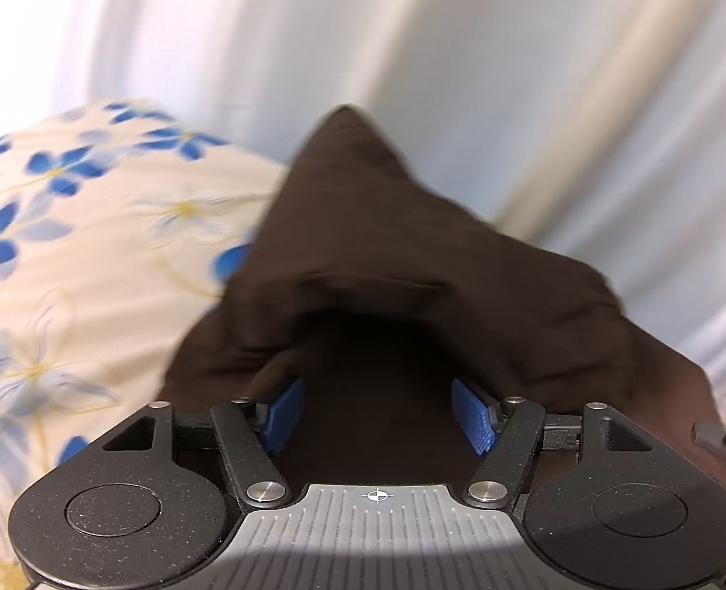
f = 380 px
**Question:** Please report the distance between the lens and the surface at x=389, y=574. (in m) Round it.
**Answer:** 0.04m

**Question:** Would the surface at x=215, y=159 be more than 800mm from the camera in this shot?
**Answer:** nope

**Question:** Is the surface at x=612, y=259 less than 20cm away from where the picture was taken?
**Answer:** nope

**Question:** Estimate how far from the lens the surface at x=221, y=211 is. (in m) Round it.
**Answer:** 0.28m

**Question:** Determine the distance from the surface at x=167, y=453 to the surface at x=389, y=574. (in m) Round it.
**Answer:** 0.05m

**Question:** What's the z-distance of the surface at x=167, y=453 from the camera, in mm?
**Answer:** 68mm

